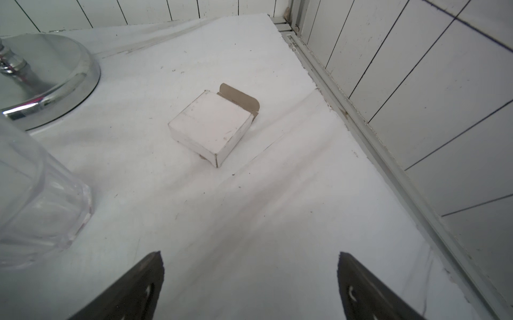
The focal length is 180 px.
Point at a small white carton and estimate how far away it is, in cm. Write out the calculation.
Location: (213, 127)
Opposite edges: (192, 102), (240, 138)
Span in pixels = sqrt((240 - 192)^2 + (138 - 102)^2) = 60 px
Real span ≈ 6.2 cm
Distance = focal length * real span / span in pixels = 180 * 6.2 / 60 = 18.6 cm
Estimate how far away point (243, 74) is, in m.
0.255
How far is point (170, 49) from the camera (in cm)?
27.4
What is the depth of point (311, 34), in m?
0.360
